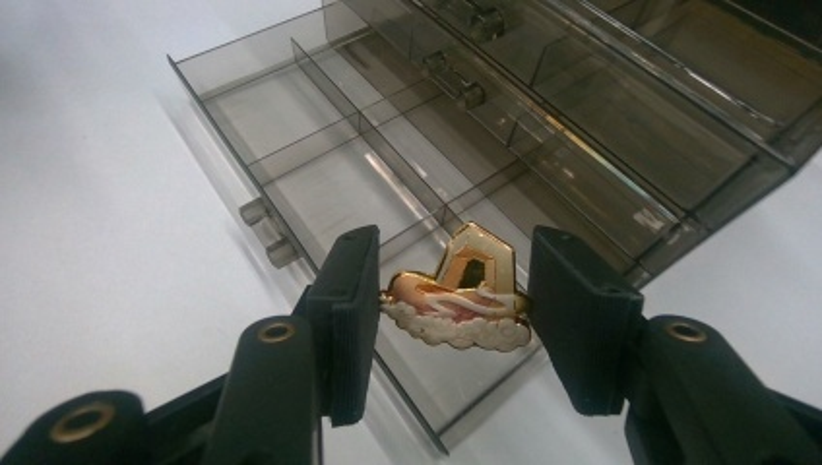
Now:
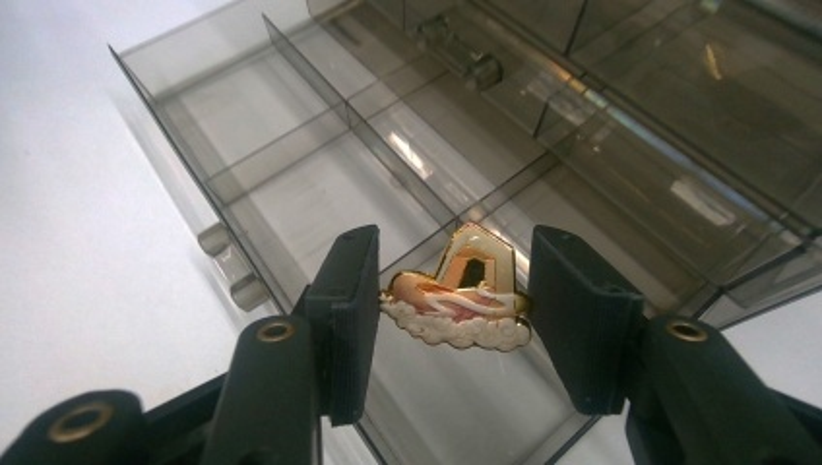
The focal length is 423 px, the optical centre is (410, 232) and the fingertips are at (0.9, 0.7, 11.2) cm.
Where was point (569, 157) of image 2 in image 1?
[534, 166]
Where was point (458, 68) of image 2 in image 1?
[452, 92]
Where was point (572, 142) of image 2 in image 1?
[537, 154]
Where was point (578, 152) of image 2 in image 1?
[542, 162]
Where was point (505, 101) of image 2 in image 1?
[485, 118]
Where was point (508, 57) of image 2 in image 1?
[490, 86]
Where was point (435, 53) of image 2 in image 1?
[434, 79]
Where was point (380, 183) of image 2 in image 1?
[382, 179]
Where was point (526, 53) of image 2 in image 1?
[502, 84]
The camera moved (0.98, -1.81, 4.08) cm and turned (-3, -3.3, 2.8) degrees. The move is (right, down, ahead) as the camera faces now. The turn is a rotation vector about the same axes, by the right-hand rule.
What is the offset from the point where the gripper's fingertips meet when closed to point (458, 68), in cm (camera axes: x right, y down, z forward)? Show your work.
Same point in image 1: (452, 92)
Lens distortion: small
Corrected for the turn = (452, 92) rotated by (3, 3.3, -2.8) degrees = (470, 63)
Shift in x = 470 - 458 = 12 px
Pixels from centre = 470 - 410 = 60 px
Depth = (focal length * move right - pixels from centre * move ahead) / shift = (423 * 0.98 - 60 * 4.08) / 12 = (414.54 - 244.8) / 12 = 169.74 / 12 = 14.1 cm
Right of the camera = (x - centre x) * depth / focal length = (458 - 410) * 14.1 / 423 = 1.6 cm
Down from the camera = (y - centre y) * depth / focal length = (68 - 232) * 14.1 / 423 = -5.5 cm
Offset = (right, down, depth) - fingertips = (1.6, -5.5, 14.1) - (0.9, 0.7, 11.2) = (0.7, -6.2, 2.9) cm
Would the fingertips close on that exact spot? no
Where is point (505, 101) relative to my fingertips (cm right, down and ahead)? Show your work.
Same point in image 1: (485, 118)
Lens distortion: small
Corrected for the turn = (485, 118) rotated by (3, 3.3, -2.8) degrees = (505, 88)
Shift in y = 88 - 101 = -13 px
Pixels from centre = 88 - 232 = -144 px
Depth = (focal length * move down - pixels from centre * move ahead) / shift = (423 * (-1.81) - (-144) * 4.08) / (-13) = (-765.63 - (-587.52)) / (-13) = -178.11 / (-13) = 13.7 cm
Right of the camera = (x - centre x) * depth / focal length = (505 - 410) * 13.7 / 423 = 3.1 cm
Down from the camera = (y - centre y) * depth / focal length = (101 - 232) * 13.7 / 423 = -4.2 cm
Offset = (right, down, depth) - fingertips = (3.1, -4.2, 13.7) - (0.9, 0.7, 11.2) = (2.2, -4.9, 2.5) cm
Would the fingertips close on that exact spot? no
